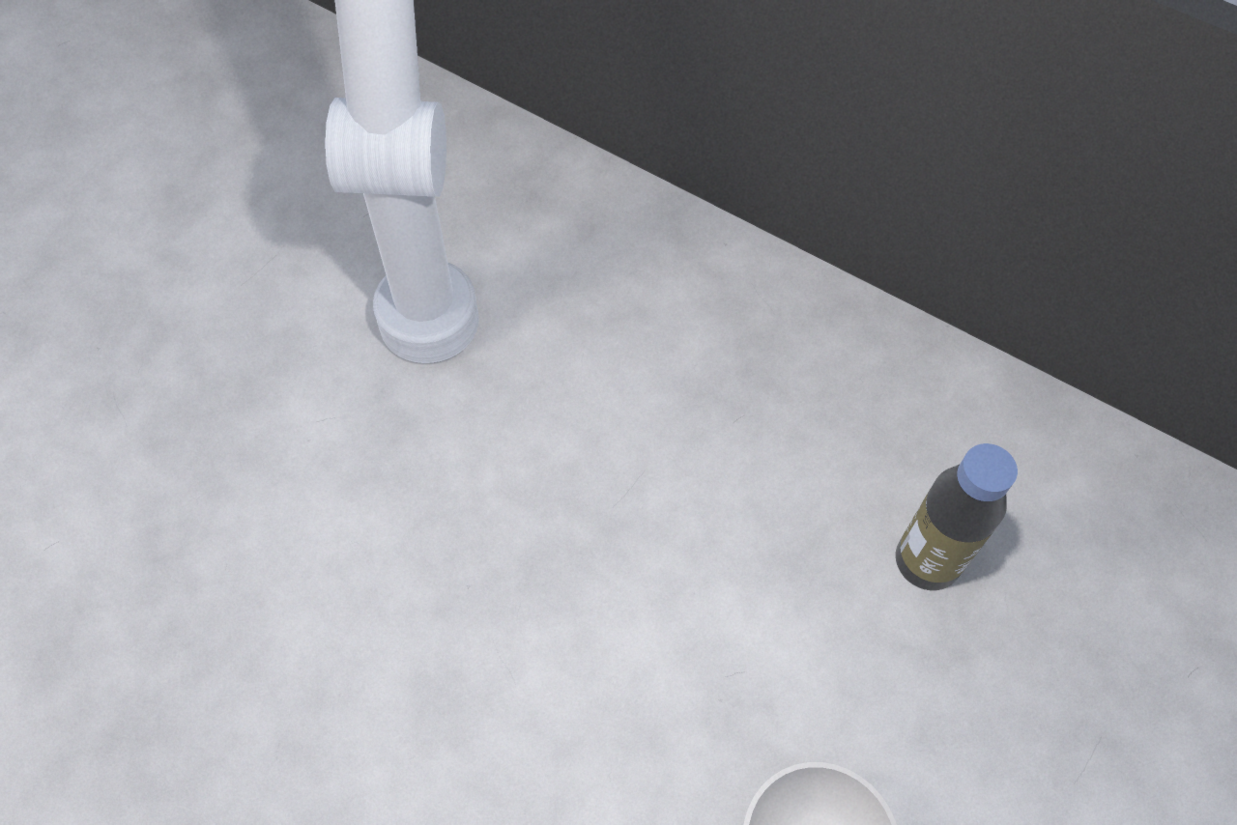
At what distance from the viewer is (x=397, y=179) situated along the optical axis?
26.11 inches

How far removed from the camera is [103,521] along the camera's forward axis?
2.515 ft

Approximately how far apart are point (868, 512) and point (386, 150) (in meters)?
0.392

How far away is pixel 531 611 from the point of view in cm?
74.0

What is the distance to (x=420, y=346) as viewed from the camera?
0.805 meters

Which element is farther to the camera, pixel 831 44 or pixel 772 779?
pixel 831 44

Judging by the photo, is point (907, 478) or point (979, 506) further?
point (907, 478)

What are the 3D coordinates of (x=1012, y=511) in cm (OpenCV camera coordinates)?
(26.7, 6.7, 77.9)

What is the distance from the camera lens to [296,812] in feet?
2.225

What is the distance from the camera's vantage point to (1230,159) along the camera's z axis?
2.023 feet

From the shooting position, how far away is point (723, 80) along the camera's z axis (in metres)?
0.790

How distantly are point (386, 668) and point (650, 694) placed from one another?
16.7 cm

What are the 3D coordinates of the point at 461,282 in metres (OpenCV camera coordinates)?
(-0.112, -0.093, 0.821)

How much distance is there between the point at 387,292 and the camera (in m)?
0.817

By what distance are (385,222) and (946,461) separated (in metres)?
0.411

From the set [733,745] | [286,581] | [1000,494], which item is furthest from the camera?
[286,581]

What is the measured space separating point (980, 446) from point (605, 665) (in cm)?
26.6

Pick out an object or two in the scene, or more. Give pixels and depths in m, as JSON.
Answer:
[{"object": "bottle", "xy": [957, 518], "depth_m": 0.663}]
